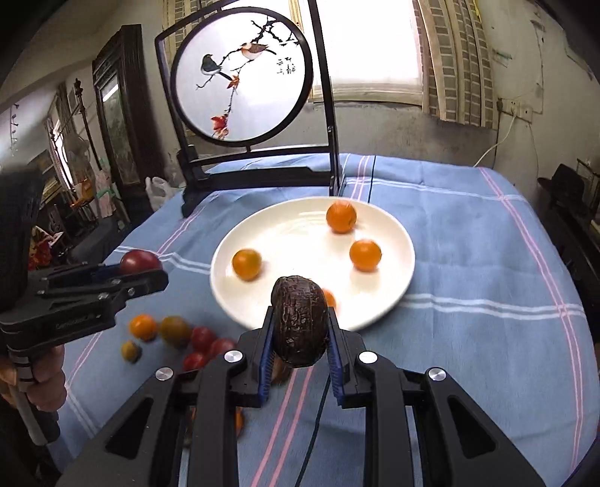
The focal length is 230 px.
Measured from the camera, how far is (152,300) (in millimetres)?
294

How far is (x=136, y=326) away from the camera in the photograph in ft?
0.745

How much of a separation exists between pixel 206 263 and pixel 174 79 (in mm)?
401

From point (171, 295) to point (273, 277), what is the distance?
160 mm

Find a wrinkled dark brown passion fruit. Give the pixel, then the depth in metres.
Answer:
(299,324), 0.092 metres

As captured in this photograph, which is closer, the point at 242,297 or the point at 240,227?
the point at 242,297

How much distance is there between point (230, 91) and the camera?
34.2 centimetres

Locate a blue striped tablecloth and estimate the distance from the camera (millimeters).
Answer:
(469, 262), 262 millimeters

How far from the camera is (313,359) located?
95 millimetres

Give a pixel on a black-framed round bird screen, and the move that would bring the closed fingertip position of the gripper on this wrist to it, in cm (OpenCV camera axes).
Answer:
[244,75], offset (-10.4, -36.3, 18.7)

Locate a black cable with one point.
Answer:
(315,431)

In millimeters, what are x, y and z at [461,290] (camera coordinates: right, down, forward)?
(195, 43, 230)

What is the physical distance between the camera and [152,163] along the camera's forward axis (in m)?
1.297

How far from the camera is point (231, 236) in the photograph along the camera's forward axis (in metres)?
0.331

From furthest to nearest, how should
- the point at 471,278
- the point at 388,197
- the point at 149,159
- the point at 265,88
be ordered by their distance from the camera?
1. the point at 149,159
2. the point at 388,197
3. the point at 265,88
4. the point at 471,278

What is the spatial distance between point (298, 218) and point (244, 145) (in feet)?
0.645

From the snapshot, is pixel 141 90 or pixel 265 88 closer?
pixel 265 88

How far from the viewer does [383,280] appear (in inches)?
10.23

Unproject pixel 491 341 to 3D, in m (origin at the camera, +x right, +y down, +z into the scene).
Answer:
(0.203, 0.093, 0.171)

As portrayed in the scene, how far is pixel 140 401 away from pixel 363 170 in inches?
22.32

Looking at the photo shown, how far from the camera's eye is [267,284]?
0.934 ft
